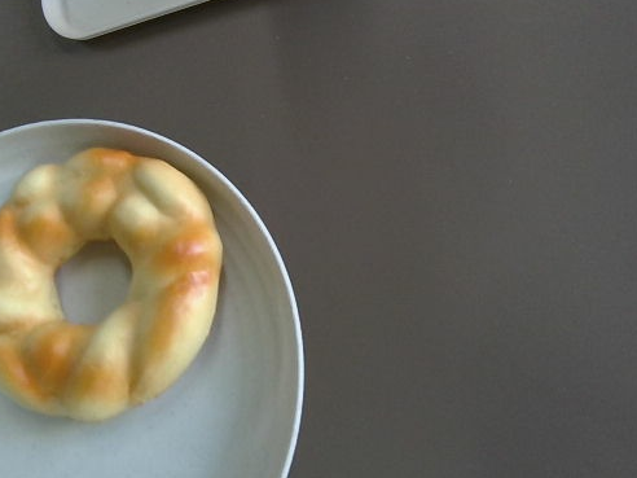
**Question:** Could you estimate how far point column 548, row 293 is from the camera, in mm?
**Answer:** It's 367mm away.

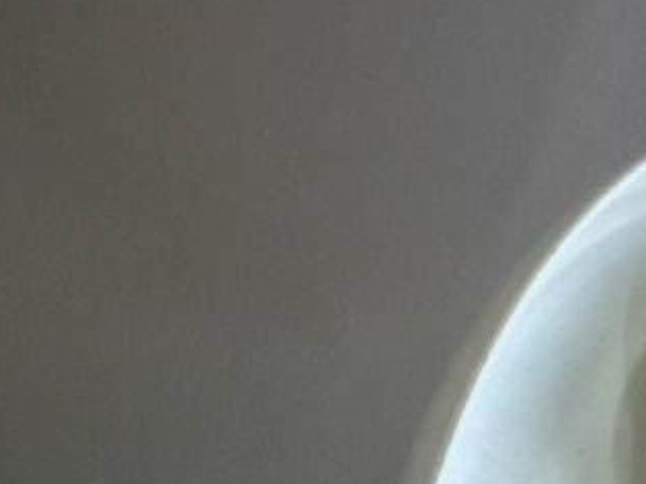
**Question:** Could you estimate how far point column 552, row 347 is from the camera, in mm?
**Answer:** It's 191mm away.

